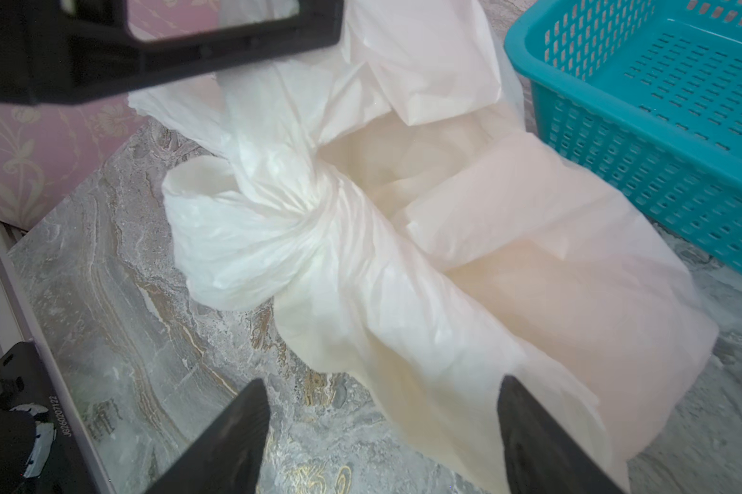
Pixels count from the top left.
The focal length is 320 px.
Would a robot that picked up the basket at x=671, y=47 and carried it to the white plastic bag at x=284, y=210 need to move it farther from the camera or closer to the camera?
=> Closer
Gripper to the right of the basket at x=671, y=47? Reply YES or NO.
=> NO
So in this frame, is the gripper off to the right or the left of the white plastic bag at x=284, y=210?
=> Right
